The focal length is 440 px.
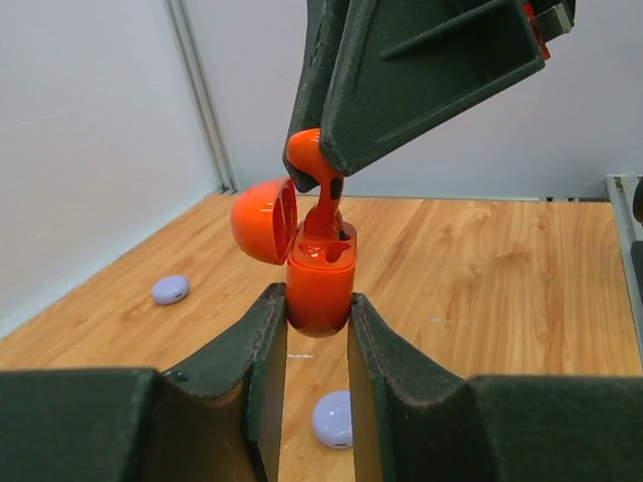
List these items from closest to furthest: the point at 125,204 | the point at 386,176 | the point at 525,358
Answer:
the point at 525,358 < the point at 125,204 < the point at 386,176

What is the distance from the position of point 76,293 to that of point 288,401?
421 millimetres

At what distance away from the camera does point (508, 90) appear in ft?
2.22

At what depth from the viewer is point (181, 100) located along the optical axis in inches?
34.41

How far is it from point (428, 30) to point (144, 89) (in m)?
0.78

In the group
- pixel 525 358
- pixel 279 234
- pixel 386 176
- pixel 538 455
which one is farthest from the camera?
pixel 386 176

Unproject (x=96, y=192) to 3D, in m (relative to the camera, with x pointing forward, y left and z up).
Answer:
(0.719, 0.371, 0.081)

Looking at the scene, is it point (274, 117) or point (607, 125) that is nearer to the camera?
point (607, 125)

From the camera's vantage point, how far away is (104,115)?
2.370 feet

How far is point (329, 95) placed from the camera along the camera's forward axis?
0.11m

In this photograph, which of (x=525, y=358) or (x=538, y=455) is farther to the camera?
(x=525, y=358)

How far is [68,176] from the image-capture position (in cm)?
67.3

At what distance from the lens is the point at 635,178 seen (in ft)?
2.16

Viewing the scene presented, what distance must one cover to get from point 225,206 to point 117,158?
20.5cm

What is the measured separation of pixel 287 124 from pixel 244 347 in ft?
2.69

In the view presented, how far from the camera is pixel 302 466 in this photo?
1.107ft

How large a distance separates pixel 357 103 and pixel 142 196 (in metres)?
0.77

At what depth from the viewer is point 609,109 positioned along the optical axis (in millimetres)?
635

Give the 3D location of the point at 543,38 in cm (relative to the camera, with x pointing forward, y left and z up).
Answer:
(14.3, -7.2, 6.6)

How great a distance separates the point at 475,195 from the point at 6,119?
0.73m

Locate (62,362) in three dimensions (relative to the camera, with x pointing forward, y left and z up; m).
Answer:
(0.506, 0.302, -0.141)

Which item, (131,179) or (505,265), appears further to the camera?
(131,179)

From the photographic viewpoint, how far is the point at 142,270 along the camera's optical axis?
0.67 metres
